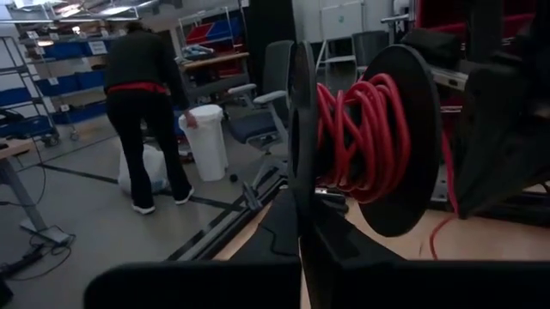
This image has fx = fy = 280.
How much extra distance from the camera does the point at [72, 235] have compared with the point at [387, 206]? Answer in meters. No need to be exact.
2.0
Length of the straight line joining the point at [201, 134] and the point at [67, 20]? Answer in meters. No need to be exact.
4.6
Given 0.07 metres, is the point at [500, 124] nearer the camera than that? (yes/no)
no
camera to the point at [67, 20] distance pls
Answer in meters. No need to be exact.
4.9
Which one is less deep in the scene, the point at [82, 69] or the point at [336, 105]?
point at [336, 105]
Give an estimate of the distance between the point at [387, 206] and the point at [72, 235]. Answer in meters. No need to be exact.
2.6
